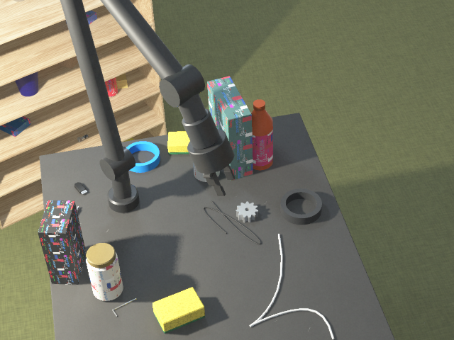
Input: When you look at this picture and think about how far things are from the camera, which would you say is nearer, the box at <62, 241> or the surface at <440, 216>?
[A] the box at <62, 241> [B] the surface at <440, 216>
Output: [A] the box at <62, 241>
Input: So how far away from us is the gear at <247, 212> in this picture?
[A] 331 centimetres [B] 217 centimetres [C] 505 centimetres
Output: [B] 217 centimetres
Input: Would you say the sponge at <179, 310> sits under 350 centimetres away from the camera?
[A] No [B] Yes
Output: [B] Yes
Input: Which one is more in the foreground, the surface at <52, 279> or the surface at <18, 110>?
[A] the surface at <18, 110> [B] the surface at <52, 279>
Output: [B] the surface at <52, 279>
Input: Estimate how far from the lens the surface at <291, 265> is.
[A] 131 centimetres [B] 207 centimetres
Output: [B] 207 centimetres
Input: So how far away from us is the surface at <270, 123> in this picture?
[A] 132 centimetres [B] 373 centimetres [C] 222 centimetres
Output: [C] 222 centimetres
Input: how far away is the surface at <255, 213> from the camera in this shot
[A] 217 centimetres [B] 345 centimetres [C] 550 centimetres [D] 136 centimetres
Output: [A] 217 centimetres
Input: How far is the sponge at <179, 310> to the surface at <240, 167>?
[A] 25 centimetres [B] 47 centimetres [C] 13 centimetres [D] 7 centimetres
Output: [B] 47 centimetres
